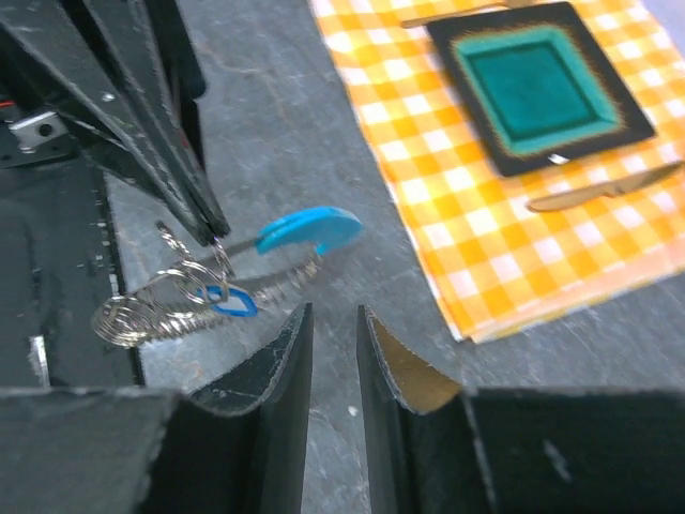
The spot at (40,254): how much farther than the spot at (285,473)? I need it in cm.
25.8 centimeters
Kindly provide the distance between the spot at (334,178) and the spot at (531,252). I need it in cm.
20.6 centimeters
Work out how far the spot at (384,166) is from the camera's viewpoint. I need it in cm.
41.9 centimeters
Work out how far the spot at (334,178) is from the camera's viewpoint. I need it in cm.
41.4 centimeters
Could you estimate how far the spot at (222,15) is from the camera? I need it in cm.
47.0 centimeters
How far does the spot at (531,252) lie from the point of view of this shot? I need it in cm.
40.7 centimeters
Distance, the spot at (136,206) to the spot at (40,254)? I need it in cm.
8.6 centimeters
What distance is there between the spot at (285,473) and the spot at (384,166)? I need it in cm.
35.9 centimeters
